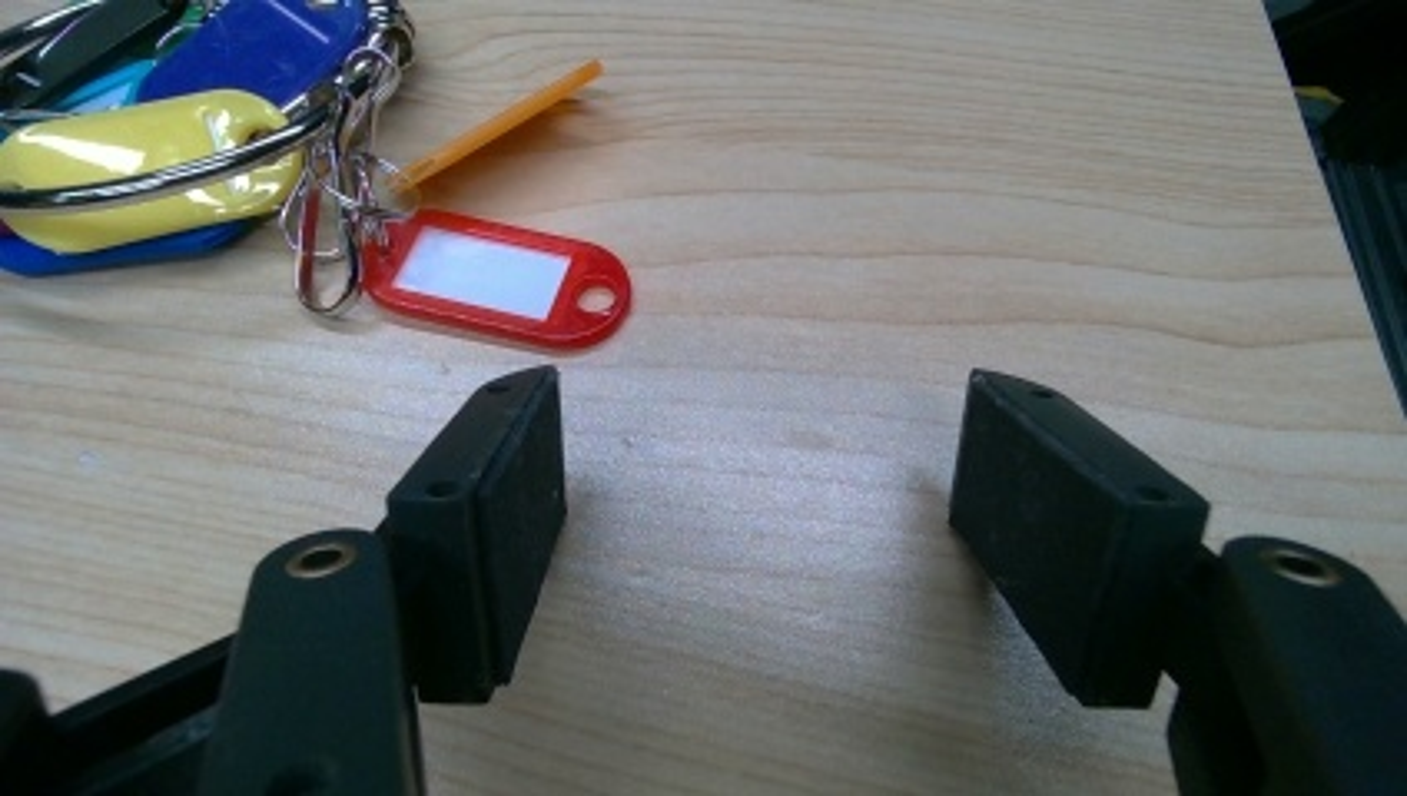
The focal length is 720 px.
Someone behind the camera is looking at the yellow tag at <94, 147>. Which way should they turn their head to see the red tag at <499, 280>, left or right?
right

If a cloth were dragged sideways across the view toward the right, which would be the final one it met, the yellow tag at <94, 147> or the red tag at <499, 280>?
the red tag

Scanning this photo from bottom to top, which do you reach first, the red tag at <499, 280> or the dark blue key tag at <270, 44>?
the red tag

